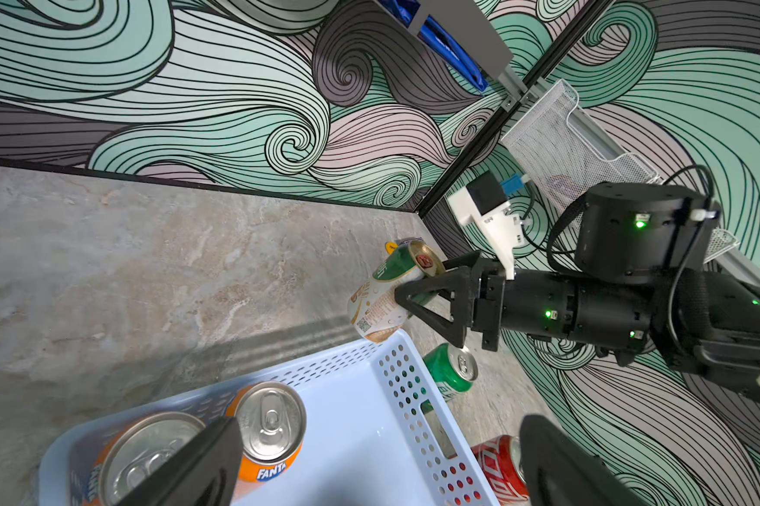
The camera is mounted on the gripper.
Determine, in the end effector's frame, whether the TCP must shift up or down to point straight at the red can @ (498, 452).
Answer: To aim directly at the red can @ (498, 452), the end effector must shift, in its own frame, down.
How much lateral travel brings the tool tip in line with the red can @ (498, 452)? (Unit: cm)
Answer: It comes to 14.4 cm right.
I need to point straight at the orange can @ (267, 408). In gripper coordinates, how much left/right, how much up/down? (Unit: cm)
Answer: It's 8.4 cm left and 10.1 cm down in the gripper's frame.
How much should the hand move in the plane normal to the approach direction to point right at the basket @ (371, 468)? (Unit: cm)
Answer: The in-plane displacement from the gripper axis to the basket @ (371, 468) amounts to 0.9 cm left and 27.7 cm down.
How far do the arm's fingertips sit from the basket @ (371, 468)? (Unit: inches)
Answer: Close to 12.4 in.
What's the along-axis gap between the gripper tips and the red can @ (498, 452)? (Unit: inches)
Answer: About 6.1 in along the axis.
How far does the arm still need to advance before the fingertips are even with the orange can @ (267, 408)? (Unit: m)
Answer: That'd be 0.088 m.
